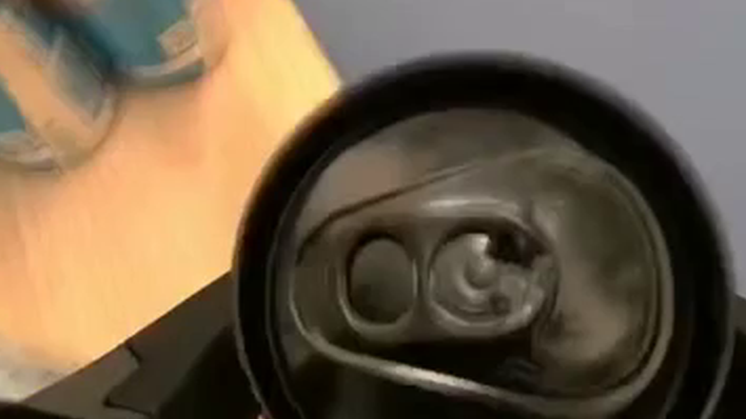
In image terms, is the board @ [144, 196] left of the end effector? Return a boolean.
True

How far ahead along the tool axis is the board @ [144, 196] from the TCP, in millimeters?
131 mm.

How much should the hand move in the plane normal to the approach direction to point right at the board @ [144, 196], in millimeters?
105 mm left and 38 mm down.

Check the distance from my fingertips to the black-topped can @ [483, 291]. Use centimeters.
3.5 cm.

